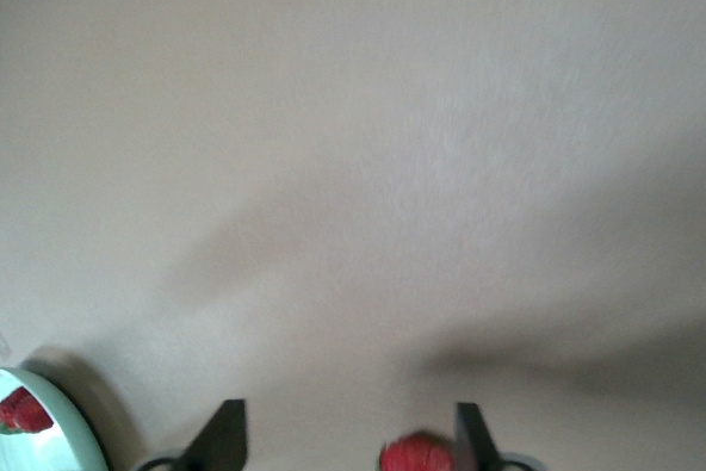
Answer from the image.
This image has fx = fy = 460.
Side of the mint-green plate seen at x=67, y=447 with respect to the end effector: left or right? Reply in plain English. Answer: Should be left.
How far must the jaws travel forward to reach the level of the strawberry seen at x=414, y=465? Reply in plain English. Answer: The strawberry seen at x=414, y=465: 0.038 m.
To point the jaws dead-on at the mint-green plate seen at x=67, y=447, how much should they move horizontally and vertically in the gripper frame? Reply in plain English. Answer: It's 0.237 m to the left and 0.116 m down.
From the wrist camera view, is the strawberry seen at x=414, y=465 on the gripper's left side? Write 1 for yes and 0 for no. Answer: 0
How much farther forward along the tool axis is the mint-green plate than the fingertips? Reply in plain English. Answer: Close to 0.185 m.
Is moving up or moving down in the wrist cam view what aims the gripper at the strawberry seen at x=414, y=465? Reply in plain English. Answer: That's a move down.
